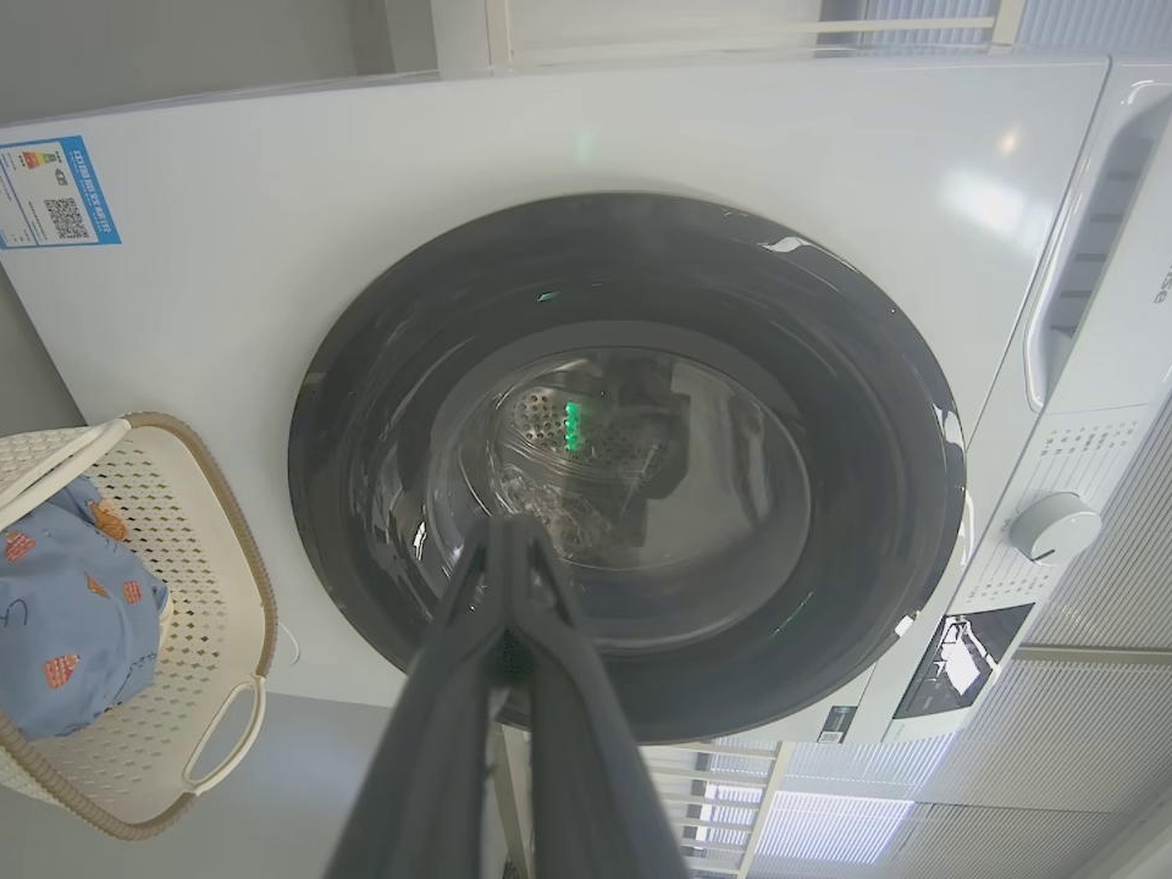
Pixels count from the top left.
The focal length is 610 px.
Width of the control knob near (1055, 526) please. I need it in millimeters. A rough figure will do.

49

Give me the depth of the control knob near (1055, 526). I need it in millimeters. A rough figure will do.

387

